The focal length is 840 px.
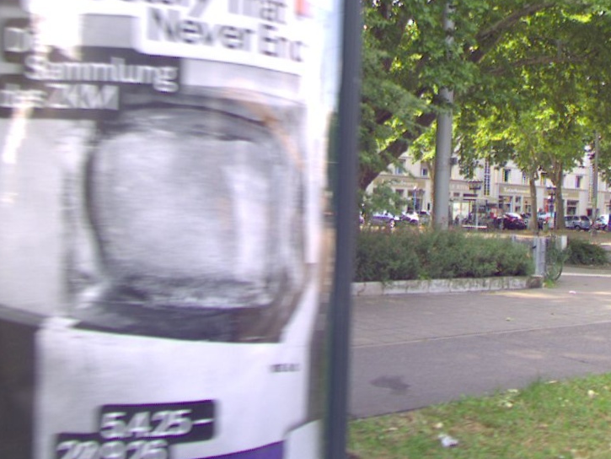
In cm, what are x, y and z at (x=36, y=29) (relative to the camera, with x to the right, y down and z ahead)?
(-73, -52, 227)

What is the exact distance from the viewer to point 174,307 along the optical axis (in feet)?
31.4

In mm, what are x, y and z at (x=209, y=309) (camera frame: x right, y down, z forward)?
(-1104, 872, 9582)

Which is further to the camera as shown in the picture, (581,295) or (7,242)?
(581,295)

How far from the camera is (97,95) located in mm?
2217

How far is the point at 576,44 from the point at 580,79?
209 centimetres

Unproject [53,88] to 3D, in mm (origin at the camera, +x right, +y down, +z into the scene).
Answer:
(-677, -364, 2253)

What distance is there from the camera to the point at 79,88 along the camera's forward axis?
223 cm

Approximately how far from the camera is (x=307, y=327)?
28.4 feet

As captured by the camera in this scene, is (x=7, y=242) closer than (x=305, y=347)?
Yes

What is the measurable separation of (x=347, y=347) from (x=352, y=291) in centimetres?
428

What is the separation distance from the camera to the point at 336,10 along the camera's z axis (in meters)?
2.65

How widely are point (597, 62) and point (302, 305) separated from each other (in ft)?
81.6

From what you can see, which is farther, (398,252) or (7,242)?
(398,252)

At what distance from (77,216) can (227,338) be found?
574 centimetres

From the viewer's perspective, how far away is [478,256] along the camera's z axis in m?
13.7

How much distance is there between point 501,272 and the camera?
47.2 ft

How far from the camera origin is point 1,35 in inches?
89.2

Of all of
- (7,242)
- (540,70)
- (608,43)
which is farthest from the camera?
(540,70)

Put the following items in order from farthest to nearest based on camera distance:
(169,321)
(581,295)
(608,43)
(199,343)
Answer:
(608,43)
(581,295)
(169,321)
(199,343)

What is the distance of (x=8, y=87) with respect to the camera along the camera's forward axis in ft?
7.41

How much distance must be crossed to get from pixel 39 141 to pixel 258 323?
6.56 meters

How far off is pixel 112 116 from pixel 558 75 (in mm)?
32775
